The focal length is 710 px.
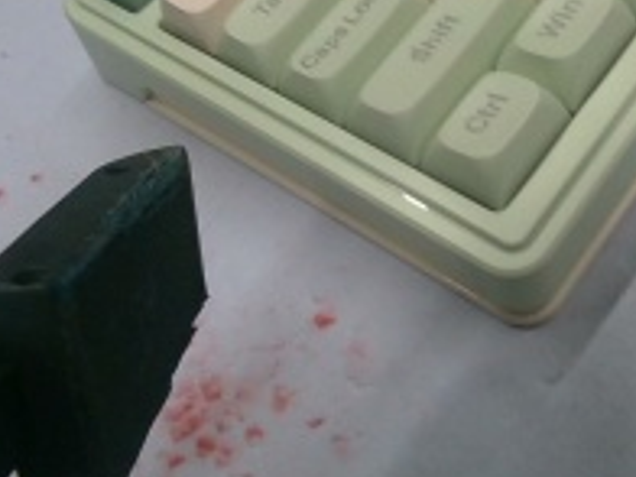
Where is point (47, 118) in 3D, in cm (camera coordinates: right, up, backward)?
(-7.6, 3.4, -21.3)

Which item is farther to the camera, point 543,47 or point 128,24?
point 128,24

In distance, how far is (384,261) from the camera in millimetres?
147

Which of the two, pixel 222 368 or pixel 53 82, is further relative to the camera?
pixel 53 82

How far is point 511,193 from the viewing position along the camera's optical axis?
118 millimetres

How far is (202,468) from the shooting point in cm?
14.1

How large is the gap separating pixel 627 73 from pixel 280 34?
2.70 inches

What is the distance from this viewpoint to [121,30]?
17.2 centimetres

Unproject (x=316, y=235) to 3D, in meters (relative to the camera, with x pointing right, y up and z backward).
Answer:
(0.000, 0.001, -0.157)

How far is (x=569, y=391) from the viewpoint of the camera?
0.393 ft

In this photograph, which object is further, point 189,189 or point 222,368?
point 222,368

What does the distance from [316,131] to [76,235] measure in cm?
6.3

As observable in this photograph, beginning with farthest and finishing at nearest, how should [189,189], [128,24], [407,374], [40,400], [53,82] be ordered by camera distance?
1. [53,82]
2. [128,24]
3. [407,374]
4. [189,189]
5. [40,400]

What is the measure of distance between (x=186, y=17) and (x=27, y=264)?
0.092 metres

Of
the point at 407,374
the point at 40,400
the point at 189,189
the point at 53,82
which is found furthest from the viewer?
the point at 53,82

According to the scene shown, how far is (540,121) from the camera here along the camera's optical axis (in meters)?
0.117

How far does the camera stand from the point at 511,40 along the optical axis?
0.130 metres

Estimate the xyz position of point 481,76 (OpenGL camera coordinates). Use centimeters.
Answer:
(3.1, 3.0, -12.9)

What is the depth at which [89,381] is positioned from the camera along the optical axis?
0.078 metres

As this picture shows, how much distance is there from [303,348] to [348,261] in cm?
2.1

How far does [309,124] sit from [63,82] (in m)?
0.111

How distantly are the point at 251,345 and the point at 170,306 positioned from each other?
5.4cm

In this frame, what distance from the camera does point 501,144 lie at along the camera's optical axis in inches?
4.52
